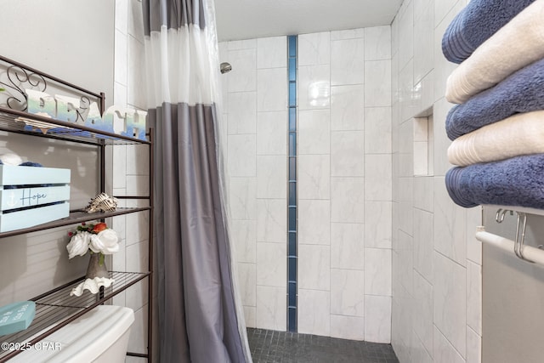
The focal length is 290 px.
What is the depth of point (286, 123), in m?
1.998
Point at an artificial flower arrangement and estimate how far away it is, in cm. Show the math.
Location: (97, 252)
Opposite edges: (92, 292), (94, 224)
Size in the image = sqrt((94 - 92)^2 + (292 - 224)^2) = 68 px
Real size: about 23.9 cm
Distance = focal length * real size / size in the image = 290 * 23.9 / 68 = 101.9 cm
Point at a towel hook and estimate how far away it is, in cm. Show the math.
Location: (521, 236)
Opposite edges: (520, 212), (521, 258)
Size in the image = sqrt((521 - 520)^2 + (258 - 212)^2) = 46 px
Real size: about 10.6 cm
Distance = focal length * real size / size in the image = 290 * 10.6 / 46 = 66.8 cm
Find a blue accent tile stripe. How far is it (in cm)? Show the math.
Location: (292, 189)
Opposite edges: (292, 36), (292, 329)
Size in the image = 329 - 36 = 293 px
Real size: about 203.3 cm
Distance = focal length * real size / size in the image = 290 * 203.3 / 293 = 201.2 cm
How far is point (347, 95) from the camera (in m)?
1.929
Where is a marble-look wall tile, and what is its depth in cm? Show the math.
Location: (450, 302)
Opposite edges: (445, 257), (461, 355)
Size in the image = sqrt((461 - 445)^2 + (355 - 257)^2) = 99 px
Real size: about 38.8 cm
Distance = focal length * real size / size in the image = 290 * 38.8 / 99 = 113.7 cm
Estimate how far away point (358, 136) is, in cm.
191.8
